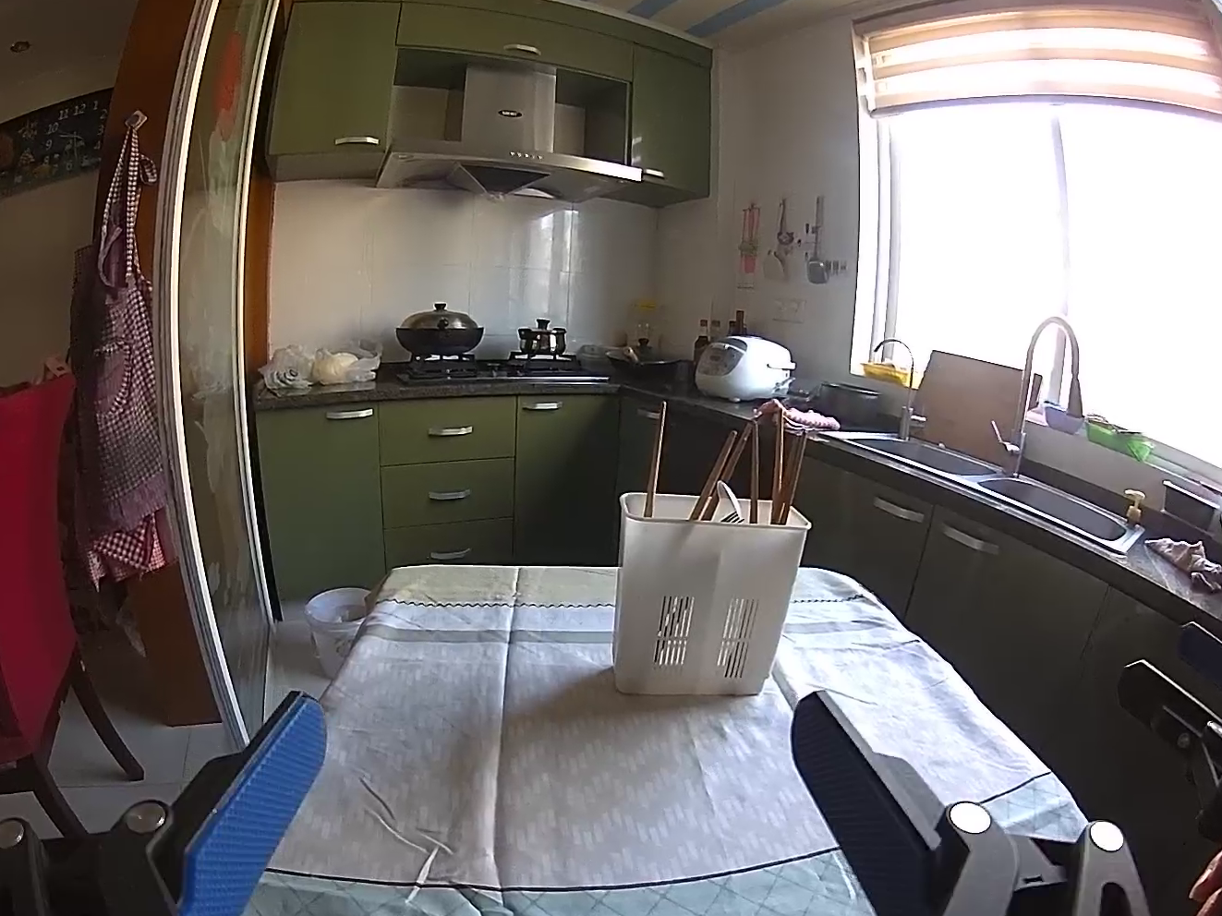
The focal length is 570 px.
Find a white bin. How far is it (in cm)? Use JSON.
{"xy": [702, 592], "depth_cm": 41.8}
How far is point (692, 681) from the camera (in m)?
0.45
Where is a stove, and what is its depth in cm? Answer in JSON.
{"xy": [477, 367], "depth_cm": 201.8}
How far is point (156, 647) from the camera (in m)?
1.18
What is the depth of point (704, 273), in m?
2.17
